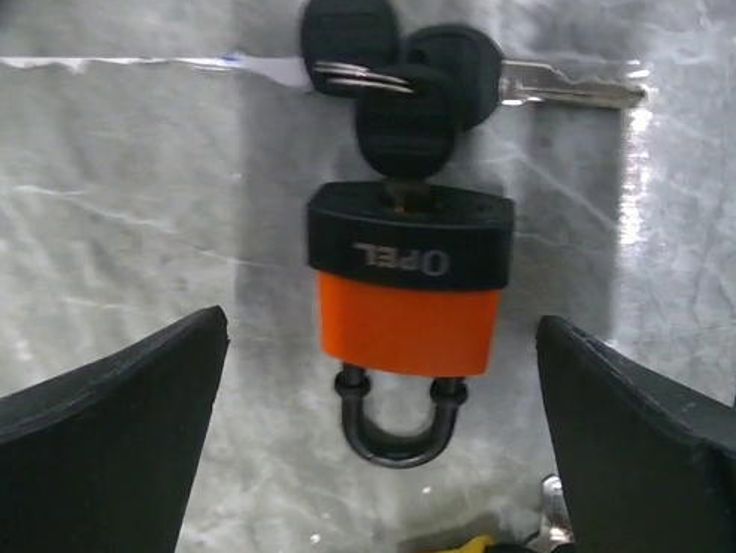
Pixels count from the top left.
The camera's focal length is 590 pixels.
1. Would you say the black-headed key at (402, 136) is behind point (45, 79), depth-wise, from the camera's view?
No.
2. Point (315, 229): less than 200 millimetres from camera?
Yes.
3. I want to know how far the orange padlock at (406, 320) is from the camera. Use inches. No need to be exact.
5 inches.
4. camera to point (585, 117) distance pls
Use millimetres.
127 millimetres.
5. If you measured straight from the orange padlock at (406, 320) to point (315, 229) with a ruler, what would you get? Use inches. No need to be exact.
1 inch.
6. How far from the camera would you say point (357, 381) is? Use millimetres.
156 millimetres.
